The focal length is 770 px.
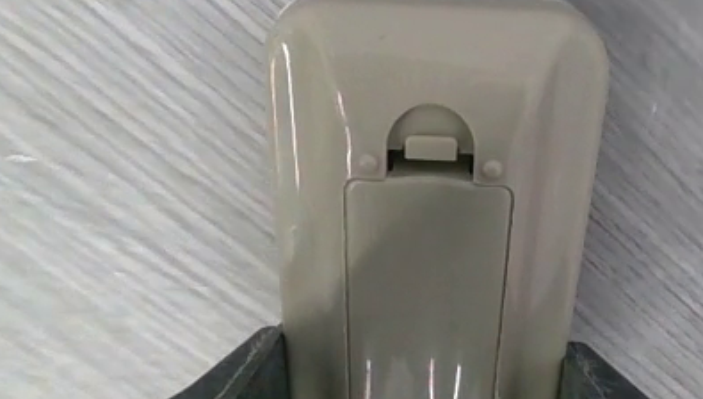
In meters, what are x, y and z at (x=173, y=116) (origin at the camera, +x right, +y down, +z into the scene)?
(-0.033, -0.015, 0.152)

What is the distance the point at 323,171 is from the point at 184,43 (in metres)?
0.044

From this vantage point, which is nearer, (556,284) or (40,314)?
(556,284)

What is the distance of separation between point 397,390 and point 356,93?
51 millimetres

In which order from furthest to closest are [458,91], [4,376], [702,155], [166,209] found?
[4,376] → [166,209] → [702,155] → [458,91]

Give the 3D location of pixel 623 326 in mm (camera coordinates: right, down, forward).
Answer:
(57, 26, 153)

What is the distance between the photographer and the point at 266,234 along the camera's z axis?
159 millimetres

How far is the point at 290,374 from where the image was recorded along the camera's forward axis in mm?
137

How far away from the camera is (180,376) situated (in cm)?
17.8

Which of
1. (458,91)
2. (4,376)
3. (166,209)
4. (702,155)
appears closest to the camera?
(458,91)

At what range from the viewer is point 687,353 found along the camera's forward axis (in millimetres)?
153

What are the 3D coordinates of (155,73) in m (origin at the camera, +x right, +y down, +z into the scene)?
(-0.035, -0.023, 0.149)

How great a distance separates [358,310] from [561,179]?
0.039m

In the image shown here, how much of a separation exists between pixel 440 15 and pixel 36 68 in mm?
83

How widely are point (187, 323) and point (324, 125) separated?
0.240 ft

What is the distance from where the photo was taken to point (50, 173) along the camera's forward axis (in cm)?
16.1

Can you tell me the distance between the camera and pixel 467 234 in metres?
0.118

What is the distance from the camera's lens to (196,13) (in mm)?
143

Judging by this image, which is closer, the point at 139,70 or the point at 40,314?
the point at 139,70

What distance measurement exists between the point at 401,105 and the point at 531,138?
0.064 feet

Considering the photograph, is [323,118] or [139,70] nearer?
[323,118]

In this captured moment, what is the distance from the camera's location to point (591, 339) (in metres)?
0.156

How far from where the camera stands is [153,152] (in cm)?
15.6
